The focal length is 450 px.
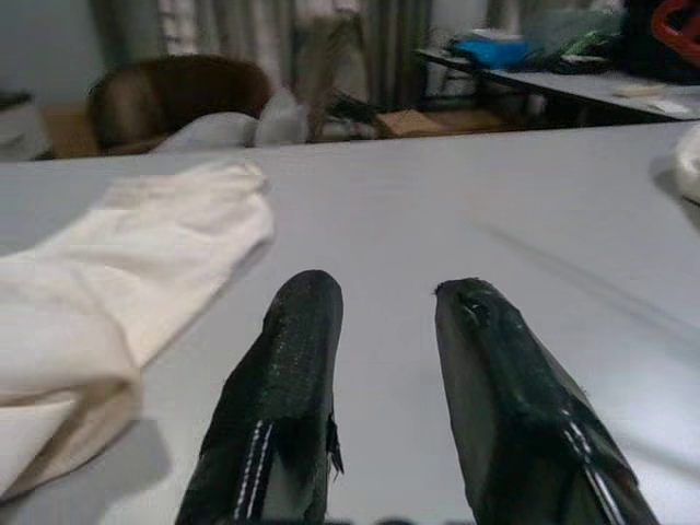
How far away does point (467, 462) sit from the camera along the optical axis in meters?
0.07

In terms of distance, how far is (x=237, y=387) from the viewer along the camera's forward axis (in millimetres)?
63

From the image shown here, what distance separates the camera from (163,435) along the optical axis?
0.21 m

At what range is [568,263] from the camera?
0.36 m

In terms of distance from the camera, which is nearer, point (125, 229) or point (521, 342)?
point (521, 342)

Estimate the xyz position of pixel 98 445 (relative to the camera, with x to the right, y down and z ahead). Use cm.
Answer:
(-11.6, 8.3, 20.3)

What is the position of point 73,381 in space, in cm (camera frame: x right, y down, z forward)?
(-12.2, 5.1, 19.5)

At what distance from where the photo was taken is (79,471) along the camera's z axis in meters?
0.20

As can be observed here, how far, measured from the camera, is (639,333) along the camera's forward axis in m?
0.28

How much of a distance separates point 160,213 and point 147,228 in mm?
26

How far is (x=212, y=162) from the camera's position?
0.59m

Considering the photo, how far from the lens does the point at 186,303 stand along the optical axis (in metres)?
0.30

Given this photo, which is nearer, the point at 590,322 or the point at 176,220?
the point at 590,322

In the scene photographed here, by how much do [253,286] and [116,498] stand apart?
0.540ft

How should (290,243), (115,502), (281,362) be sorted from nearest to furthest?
(281,362) → (115,502) → (290,243)

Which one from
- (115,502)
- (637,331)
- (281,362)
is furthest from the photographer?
(637,331)

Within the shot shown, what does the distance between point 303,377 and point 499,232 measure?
0.38 meters

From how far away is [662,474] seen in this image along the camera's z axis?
0.20 meters

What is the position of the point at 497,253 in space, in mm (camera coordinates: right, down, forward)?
(121, -9, 371)

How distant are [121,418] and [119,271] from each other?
0.15 metres

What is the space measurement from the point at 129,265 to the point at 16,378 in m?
0.17

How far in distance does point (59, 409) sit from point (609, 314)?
1.047ft

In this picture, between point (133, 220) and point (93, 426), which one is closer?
point (93, 426)
